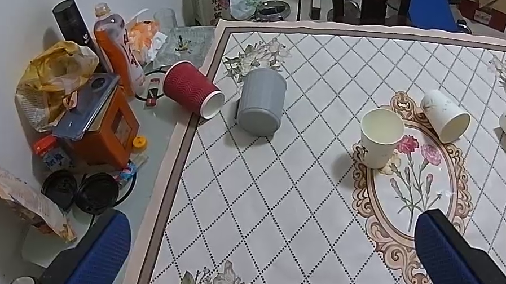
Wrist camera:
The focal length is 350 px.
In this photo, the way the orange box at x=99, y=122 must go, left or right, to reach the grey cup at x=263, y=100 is right.
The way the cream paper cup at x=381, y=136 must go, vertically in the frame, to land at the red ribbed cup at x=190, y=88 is up.
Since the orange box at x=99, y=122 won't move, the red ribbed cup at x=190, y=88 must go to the left in the image to meet it.
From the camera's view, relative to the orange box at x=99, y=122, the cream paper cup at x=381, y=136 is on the right.
